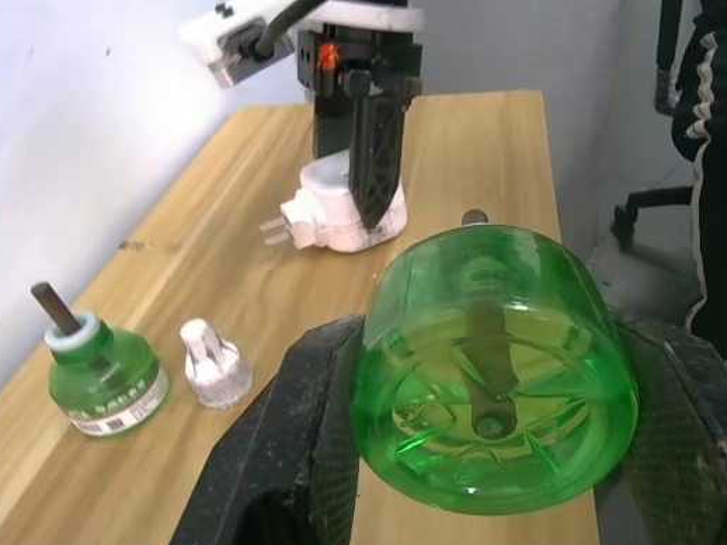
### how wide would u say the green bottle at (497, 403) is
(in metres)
0.040

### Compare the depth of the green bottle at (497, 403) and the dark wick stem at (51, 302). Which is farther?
dark wick stem

